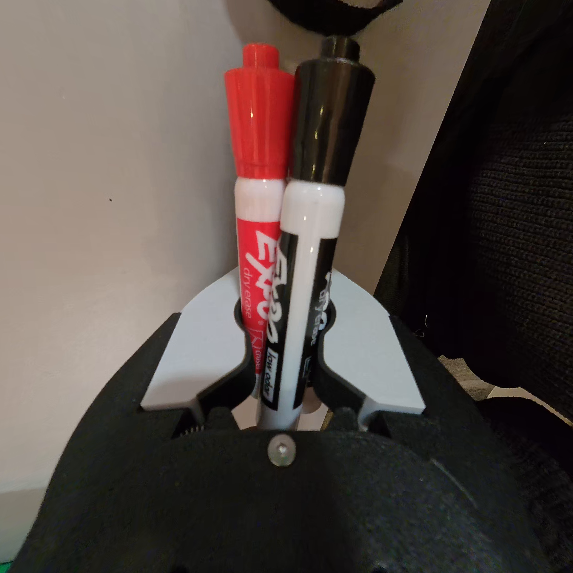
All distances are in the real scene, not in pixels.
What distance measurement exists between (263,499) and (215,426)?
0.064ft

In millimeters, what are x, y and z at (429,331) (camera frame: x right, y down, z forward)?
(171, 54, 287)

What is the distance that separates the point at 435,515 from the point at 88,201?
154 millimetres

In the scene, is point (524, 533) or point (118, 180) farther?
point (118, 180)

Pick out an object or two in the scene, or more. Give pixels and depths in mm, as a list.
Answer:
- red marker (257, 154): 65 mm
- black marker (329, 140): 56 mm

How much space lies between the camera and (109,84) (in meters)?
0.09

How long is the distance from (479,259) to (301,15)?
0.653 feet

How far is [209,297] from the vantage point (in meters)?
0.10

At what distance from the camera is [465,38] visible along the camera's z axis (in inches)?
5.00

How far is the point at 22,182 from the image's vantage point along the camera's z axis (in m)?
0.10

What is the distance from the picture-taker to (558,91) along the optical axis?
0.550 feet

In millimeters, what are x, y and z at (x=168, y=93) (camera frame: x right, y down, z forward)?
(-50, -81, 101)

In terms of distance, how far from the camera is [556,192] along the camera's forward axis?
0.519 feet

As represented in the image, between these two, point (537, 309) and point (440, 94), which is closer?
point (440, 94)

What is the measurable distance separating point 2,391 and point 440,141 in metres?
0.38

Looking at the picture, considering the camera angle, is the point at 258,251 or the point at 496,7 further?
the point at 496,7

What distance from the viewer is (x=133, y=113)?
0.10 m

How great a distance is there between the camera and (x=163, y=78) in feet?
0.32
